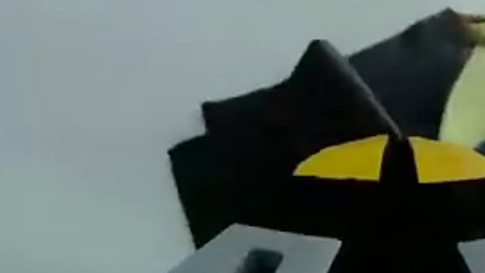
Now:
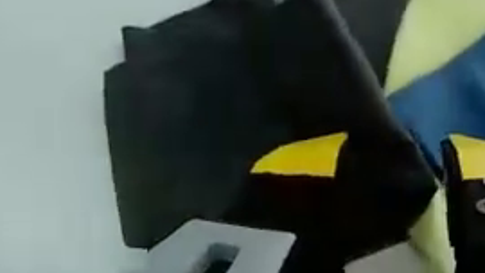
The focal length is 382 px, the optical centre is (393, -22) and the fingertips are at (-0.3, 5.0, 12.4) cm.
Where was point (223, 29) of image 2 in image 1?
[299, 108]
